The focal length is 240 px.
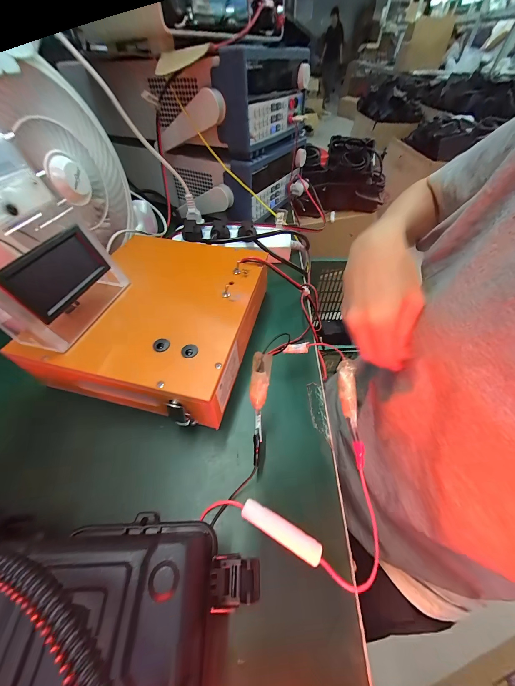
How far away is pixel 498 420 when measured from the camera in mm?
156

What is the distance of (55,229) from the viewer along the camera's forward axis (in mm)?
192

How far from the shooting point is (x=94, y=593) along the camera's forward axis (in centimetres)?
9.1

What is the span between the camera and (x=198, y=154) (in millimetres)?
387

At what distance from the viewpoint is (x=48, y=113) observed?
24.6 centimetres

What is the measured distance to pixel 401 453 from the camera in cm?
25.6

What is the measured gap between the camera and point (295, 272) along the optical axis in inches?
13.70

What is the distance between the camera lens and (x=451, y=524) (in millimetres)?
209

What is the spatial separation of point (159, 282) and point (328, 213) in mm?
945

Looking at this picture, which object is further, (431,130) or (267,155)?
(431,130)

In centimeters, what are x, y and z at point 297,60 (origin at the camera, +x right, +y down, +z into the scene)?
(6.4, -45.3, 38.3)

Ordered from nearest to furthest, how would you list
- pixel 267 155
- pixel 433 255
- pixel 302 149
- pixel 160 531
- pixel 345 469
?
pixel 160 531, pixel 433 255, pixel 345 469, pixel 267 155, pixel 302 149

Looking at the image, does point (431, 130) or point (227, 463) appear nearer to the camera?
point (227, 463)

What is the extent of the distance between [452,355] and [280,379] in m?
0.145

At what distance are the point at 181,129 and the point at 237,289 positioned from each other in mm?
311

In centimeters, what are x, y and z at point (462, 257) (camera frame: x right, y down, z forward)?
(17.3, -7.2, 20.2)

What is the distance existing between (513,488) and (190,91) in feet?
1.768

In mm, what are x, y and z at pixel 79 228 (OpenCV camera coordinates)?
(-147, -94, 197)

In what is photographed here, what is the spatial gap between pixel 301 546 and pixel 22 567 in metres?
0.143

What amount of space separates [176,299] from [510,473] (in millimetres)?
311

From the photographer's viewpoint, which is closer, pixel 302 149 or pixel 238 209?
pixel 238 209

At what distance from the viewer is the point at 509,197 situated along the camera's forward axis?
169 mm

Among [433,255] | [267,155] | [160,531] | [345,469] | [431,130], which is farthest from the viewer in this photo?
[431,130]
